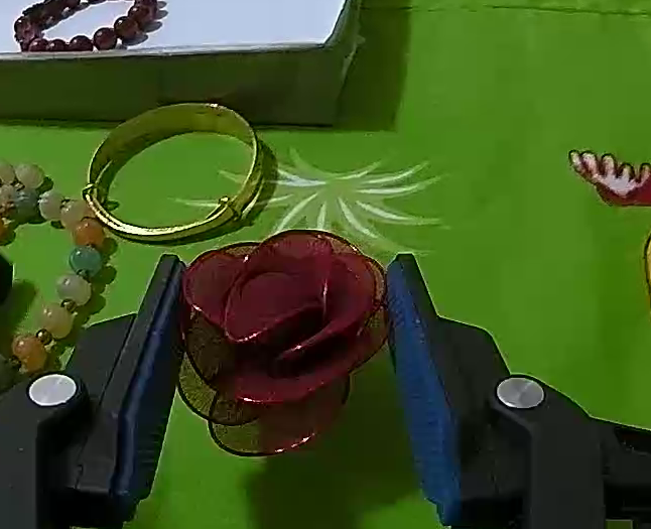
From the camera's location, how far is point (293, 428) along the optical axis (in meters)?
0.116

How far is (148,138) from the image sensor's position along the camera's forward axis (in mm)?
216

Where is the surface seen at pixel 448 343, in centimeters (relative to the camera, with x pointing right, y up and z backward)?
(1.8, -1.2, -9.2)

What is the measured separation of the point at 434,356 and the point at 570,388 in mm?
67

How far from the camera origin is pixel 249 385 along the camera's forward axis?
0.105 metres

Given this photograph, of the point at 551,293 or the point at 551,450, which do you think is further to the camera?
the point at 551,293

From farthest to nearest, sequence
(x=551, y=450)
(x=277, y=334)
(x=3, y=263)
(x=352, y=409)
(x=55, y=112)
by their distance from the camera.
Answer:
(x=55, y=112) → (x=3, y=263) → (x=352, y=409) → (x=277, y=334) → (x=551, y=450)

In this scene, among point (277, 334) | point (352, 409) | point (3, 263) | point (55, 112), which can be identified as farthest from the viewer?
point (55, 112)

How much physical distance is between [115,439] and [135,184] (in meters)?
0.141

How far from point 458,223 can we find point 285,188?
0.054 metres

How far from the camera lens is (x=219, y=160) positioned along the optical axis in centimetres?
20.6

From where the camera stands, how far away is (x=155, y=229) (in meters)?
0.181

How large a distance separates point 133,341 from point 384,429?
0.223 feet

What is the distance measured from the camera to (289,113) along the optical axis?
20.9 cm

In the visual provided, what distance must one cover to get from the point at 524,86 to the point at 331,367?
6.25 inches

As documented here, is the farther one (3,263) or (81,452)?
(3,263)

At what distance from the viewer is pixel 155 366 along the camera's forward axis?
0.292 ft

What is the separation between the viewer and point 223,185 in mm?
198

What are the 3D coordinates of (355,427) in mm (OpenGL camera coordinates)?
(7, -37, -138)

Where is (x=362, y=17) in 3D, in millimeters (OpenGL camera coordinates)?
(18, 112, -268)

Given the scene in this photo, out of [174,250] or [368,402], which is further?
[174,250]

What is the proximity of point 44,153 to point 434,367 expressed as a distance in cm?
18.5

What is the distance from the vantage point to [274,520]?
125 mm
